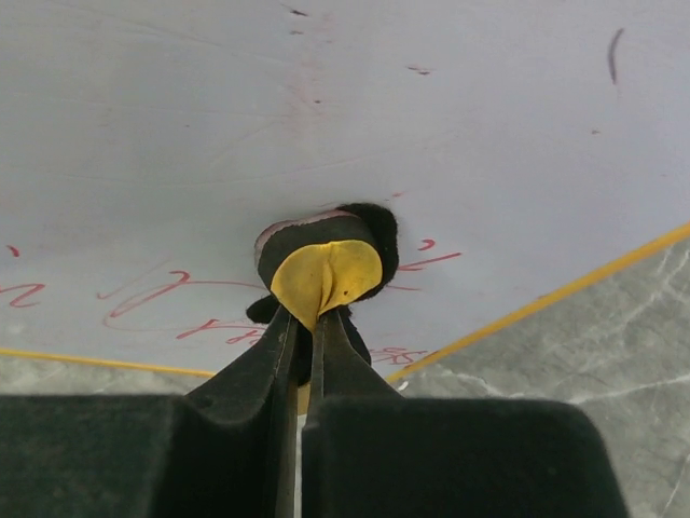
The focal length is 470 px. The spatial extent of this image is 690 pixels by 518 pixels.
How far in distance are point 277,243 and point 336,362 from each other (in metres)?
0.057

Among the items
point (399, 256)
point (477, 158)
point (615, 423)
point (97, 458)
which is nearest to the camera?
point (97, 458)

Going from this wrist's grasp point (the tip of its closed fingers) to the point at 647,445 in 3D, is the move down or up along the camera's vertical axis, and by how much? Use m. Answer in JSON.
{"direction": "down", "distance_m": 0.119}

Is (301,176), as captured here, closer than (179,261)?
Yes

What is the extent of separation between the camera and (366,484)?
3.0 cm

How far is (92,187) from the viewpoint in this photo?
137 mm

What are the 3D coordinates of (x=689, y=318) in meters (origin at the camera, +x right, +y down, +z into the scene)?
(0.262, 0.046, 0.362)

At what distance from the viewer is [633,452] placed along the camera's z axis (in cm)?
34.8

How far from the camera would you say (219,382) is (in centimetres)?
8.4

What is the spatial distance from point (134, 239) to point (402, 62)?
0.105 meters

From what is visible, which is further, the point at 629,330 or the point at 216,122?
the point at 629,330

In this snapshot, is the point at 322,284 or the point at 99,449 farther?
the point at 322,284

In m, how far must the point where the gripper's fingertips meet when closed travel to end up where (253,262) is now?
0.033

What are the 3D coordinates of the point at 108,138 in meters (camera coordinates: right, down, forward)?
(-0.064, -0.032, 0.123)

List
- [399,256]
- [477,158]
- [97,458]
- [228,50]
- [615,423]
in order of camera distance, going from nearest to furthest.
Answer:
[97,458] → [228,50] → [477,158] → [399,256] → [615,423]

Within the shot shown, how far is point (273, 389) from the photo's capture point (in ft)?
0.262

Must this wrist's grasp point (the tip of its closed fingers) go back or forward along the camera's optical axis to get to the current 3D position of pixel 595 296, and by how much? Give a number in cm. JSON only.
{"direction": "forward", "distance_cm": 19.9}

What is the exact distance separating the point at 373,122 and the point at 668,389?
357 mm

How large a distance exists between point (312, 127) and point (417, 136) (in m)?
0.028

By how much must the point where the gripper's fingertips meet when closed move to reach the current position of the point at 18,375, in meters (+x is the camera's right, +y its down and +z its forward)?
(-0.186, 0.052, 0.124)

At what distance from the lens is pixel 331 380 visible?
0.085m

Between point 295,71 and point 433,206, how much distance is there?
6.0 cm

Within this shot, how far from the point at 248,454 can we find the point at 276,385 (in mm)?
34

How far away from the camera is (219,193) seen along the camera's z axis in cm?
14.1

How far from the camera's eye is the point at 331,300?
14.0 cm

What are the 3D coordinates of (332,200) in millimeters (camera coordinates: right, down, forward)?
(-4, -18, 144)

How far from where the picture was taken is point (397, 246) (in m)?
0.158
